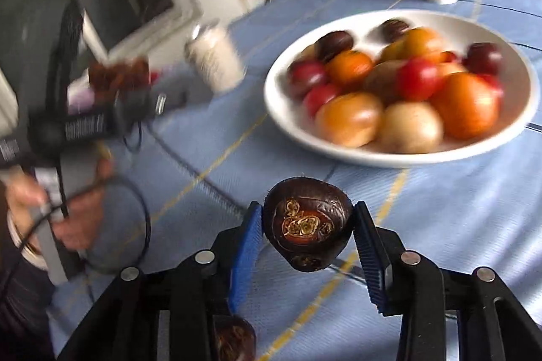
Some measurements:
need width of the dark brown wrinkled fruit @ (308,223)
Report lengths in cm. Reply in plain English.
The physical width of the dark brown wrinkled fruit @ (308,223) comes out to 4.3 cm.
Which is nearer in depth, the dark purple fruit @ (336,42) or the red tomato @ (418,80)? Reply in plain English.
Weighing the dark purple fruit @ (336,42) against the red tomato @ (418,80) for camera distance, the nearer is the red tomato.
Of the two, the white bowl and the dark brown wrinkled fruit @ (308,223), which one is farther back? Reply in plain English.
Of the white bowl and the dark brown wrinkled fruit @ (308,223), the one farther from the camera is the white bowl.
